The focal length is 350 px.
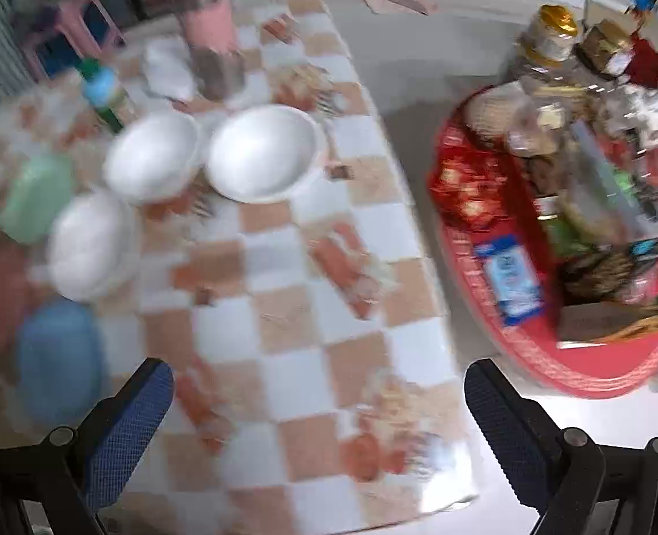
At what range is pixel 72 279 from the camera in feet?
0.934

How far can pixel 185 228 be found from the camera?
11.89 inches

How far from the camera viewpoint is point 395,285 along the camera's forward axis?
290 mm

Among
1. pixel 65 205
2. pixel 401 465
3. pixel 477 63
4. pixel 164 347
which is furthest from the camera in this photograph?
pixel 477 63

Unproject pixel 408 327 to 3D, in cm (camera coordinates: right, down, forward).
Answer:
(6.4, 4.9, 27.9)

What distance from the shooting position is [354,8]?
96.3cm

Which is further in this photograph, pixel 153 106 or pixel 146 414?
pixel 153 106

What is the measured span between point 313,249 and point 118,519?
317mm

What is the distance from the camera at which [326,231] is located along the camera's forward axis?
300 mm

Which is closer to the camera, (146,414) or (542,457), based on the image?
(542,457)

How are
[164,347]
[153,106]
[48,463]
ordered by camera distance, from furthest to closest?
[153,106]
[164,347]
[48,463]

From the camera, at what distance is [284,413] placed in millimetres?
258

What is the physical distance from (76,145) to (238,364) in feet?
1.083

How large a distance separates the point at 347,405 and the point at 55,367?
28.0 centimetres

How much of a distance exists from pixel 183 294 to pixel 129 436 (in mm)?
223

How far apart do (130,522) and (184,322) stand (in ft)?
0.668

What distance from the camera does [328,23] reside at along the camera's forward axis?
392mm

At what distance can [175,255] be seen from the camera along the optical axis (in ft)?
0.967

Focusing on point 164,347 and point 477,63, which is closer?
point 164,347

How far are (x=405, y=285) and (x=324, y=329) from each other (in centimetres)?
7.6

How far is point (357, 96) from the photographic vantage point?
35.0cm

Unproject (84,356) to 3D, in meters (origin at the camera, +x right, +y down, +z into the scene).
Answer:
(-0.227, 0.085, 0.265)

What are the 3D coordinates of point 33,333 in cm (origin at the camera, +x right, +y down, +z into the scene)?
(-30.5, 7.1, 26.7)
